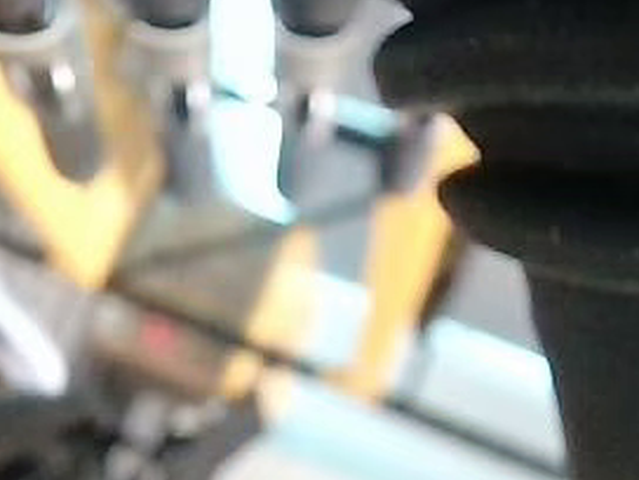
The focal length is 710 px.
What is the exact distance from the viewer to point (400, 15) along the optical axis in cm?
10.7

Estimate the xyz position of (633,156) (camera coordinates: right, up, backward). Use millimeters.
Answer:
(25, 6, -66)

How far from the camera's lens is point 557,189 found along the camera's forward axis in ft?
0.23

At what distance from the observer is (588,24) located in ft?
0.19

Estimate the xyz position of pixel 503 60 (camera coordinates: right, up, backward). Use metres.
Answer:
(0.015, 0.014, -0.064)

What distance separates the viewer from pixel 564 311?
7.9 centimetres

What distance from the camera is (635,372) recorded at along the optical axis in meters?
0.08

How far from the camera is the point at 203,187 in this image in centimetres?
14.9

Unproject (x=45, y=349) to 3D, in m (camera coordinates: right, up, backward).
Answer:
(-0.191, -0.075, -0.473)

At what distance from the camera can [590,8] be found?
0.194ft

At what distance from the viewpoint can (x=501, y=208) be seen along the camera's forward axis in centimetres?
7.6

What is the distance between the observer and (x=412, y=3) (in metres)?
0.07
